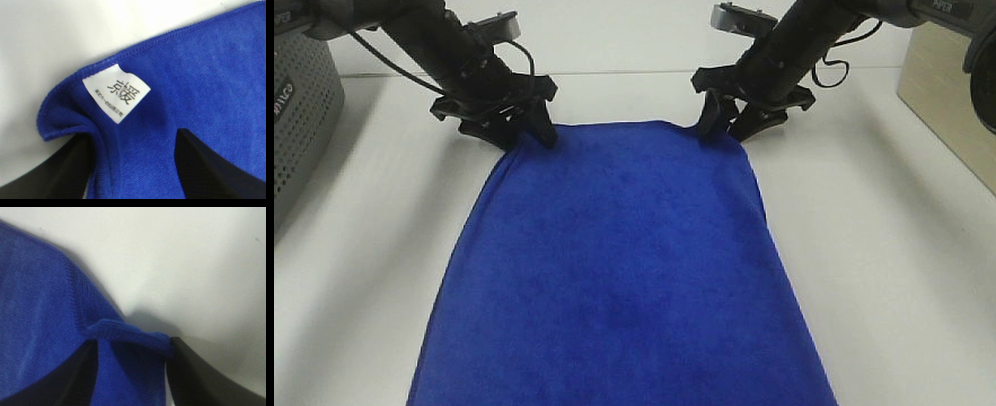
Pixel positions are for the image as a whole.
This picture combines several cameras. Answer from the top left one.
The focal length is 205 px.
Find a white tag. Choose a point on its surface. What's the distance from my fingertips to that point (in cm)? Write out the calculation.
Where the fingertips would meet: at (132, 144), depth: about 12.1 cm
White tag: at (116, 93), depth: about 11.8 cm
Forward = object depth - fingertip depth = 11.8 - 12.1 = -0.3 cm
Right of the fingertips: about -0.9 cm
Down from the fingertips: about -3.0 cm
Distance = sqrt(forward^2 + right^2 + down^2) = sqrt((-0.3)^2 + (-0.9)^2 + (-3.0)^2) = 3.1 cm
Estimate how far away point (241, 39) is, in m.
0.16
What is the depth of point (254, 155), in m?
0.17
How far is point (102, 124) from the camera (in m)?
0.12
